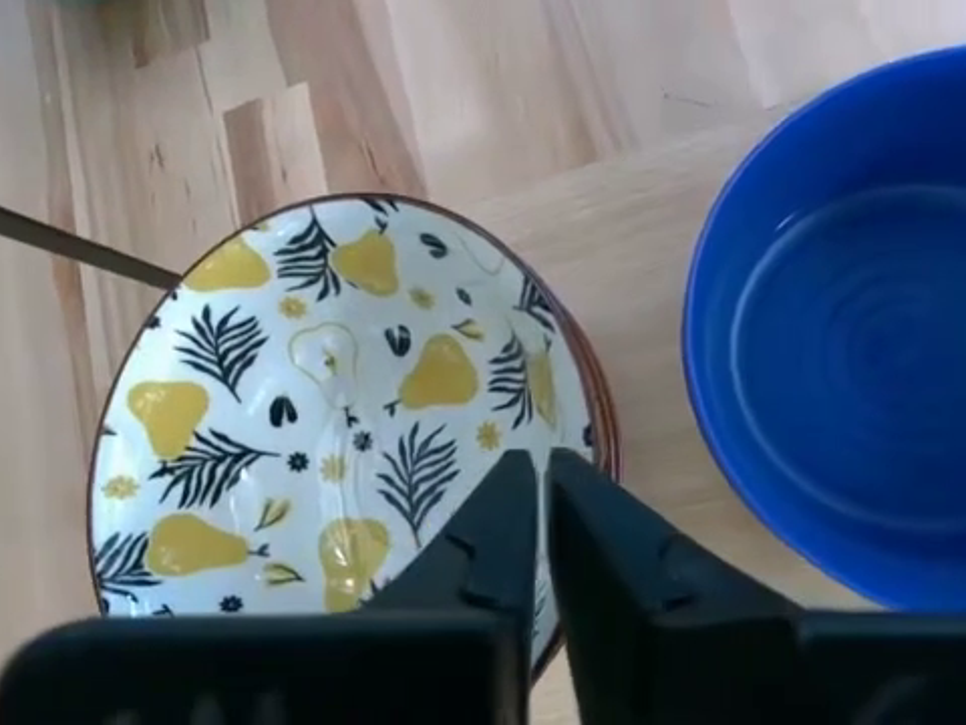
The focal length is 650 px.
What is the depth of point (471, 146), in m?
0.260
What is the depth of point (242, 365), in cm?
17.0
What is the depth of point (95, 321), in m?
0.300
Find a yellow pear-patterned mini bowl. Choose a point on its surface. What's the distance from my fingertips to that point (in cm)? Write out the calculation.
Where the fingertips would meet: pixel (546, 475), depth ≈ 10.9 cm
Yellow pear-patterned mini bowl: pixel (353, 359), depth ≈ 17.9 cm
Forward = object depth - fingertip depth = 17.9 - 10.9 = 7.0 cm
Right of the fingertips ≈ -4.6 cm
Down from the fingertips ≈ -2.0 cm
Distance = sqrt(forward^2 + right^2 + down^2) = sqrt(7.0^2 + (-4.6)^2 + (-2.0)^2) = 8.6 cm
